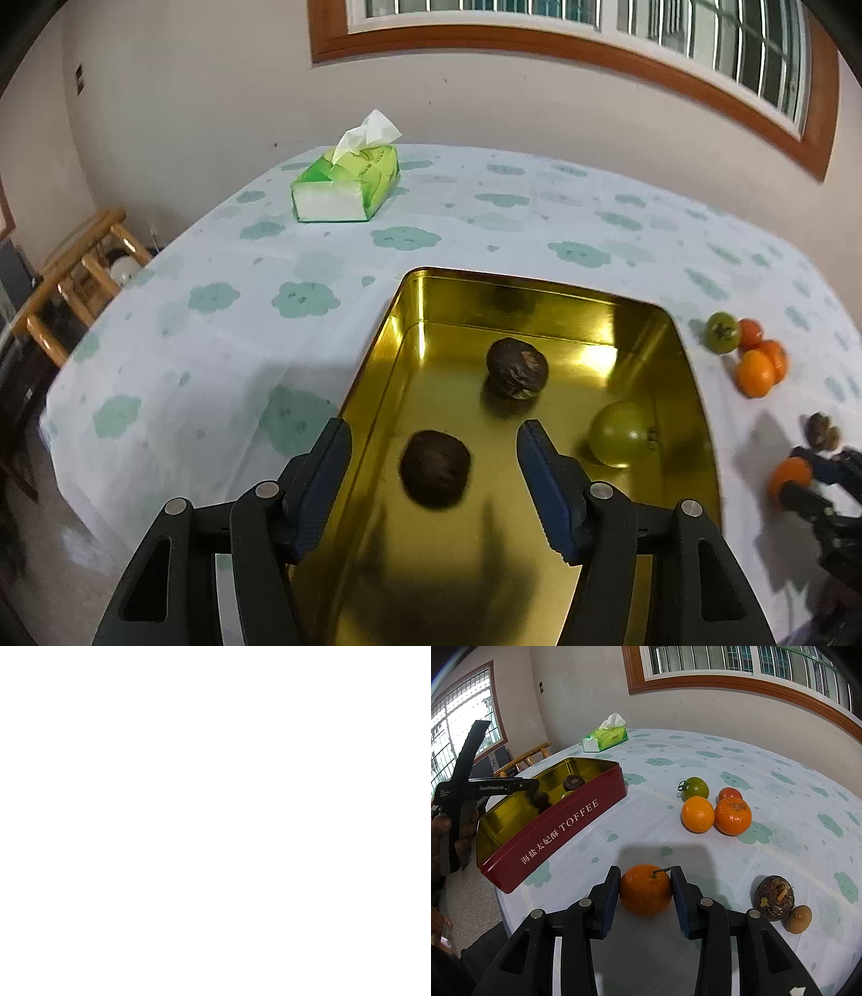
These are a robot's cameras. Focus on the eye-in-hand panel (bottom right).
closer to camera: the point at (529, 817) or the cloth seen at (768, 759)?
point at (529, 817)
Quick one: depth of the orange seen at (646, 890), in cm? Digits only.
10.2
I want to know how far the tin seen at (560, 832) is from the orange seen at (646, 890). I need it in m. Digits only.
0.131
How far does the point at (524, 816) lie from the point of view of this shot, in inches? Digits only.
9.9
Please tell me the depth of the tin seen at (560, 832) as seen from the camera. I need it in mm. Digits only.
178
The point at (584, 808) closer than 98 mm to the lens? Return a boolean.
false
